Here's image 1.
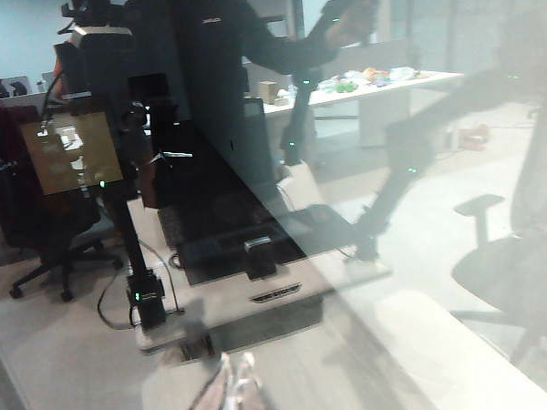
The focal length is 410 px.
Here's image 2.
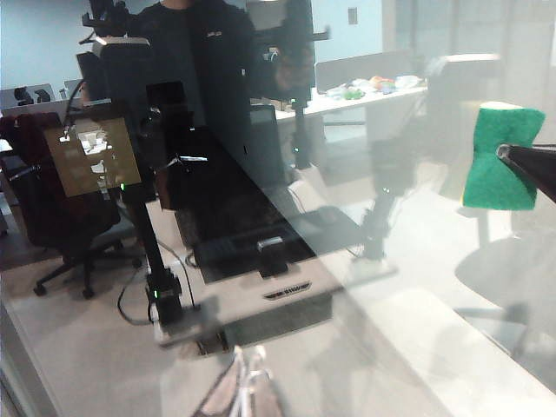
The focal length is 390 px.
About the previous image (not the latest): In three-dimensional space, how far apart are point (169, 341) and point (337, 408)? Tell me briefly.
The distance separating point (169, 341) and point (337, 408) is roughly 42.6cm.

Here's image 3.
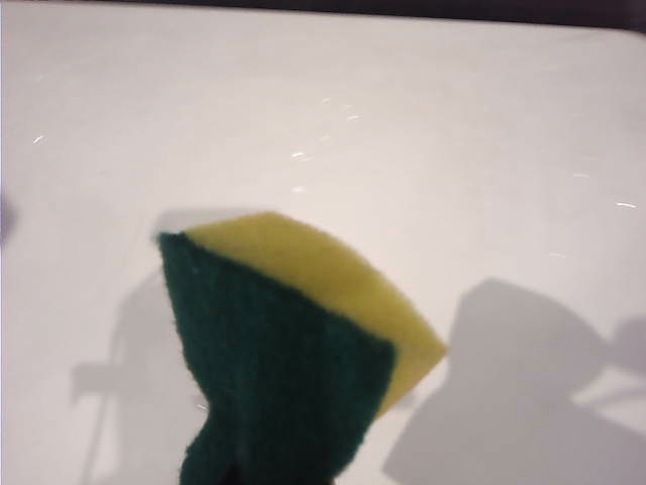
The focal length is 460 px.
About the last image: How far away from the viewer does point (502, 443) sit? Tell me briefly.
The estimated depth of point (502, 443) from the camera is 22.5cm.

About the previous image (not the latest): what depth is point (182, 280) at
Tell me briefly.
The estimated depth of point (182, 280) from the camera is 122.2cm.

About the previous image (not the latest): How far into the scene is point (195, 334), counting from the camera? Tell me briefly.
Measured from the camera, point (195, 334) is 99.9cm away.

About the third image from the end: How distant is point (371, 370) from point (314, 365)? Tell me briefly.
The real-world distance between point (314, 365) and point (371, 370) is approximately 11.9cm.

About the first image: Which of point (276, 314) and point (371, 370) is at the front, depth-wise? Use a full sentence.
For point (276, 314) versus point (371, 370), closer to the camera is point (371, 370).

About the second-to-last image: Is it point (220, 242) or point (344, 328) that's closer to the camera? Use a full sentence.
Of point (220, 242) and point (344, 328), the camera is closer to point (344, 328).

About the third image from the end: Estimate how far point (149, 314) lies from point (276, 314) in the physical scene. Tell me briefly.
Point (276, 314) and point (149, 314) are 31.9cm apart.

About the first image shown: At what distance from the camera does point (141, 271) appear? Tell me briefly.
By my estimate, point (141, 271) is 98.1cm from the camera.

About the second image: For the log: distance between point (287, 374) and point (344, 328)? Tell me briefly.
Point (287, 374) and point (344, 328) are 19.3cm apart.

